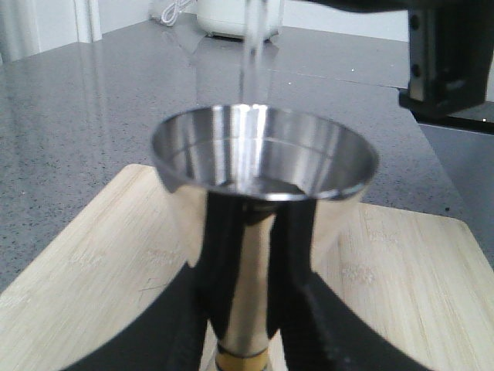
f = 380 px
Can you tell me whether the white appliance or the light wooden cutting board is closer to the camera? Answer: The light wooden cutting board.
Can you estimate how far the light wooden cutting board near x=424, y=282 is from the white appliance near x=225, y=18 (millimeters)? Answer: About 824 mm.
